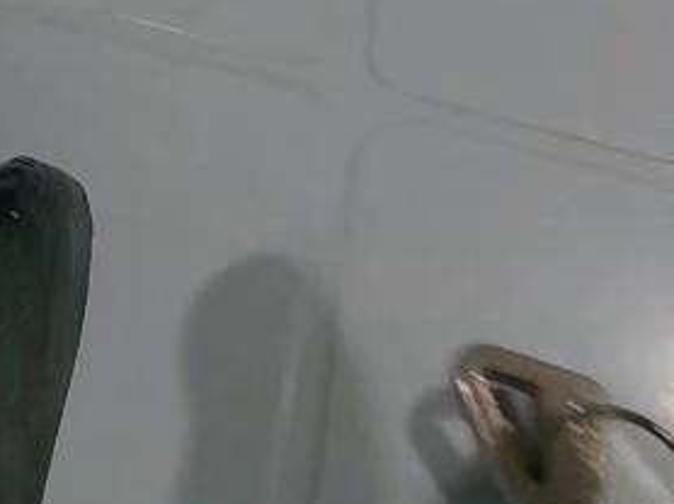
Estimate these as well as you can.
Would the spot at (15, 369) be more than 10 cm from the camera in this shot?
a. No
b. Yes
a

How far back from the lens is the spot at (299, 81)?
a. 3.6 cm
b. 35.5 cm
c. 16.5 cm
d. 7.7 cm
c

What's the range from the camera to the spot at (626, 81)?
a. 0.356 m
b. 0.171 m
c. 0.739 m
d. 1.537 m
b

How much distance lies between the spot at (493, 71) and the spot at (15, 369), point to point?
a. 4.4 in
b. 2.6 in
a

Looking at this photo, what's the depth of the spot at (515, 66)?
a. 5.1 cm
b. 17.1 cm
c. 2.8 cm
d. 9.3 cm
b

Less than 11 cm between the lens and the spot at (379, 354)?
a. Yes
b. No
b

